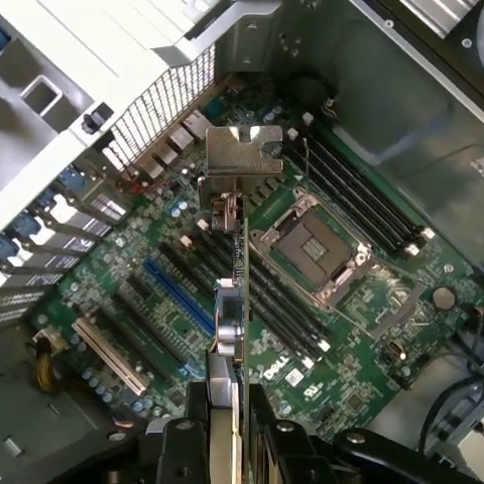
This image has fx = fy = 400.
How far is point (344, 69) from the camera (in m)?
0.287
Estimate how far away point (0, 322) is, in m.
0.318
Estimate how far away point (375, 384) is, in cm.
34.9
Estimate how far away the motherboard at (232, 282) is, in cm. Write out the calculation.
Actual size: about 30.2 cm
Edge pixels: (127, 176), (370, 420)
Size in pixels = sqrt((370 - 127)^2 + (420 - 176)^2) = 344 px
Distance = focal length * actual size / size in pixels = 400 * 30.2 / 344 = 35.1 cm
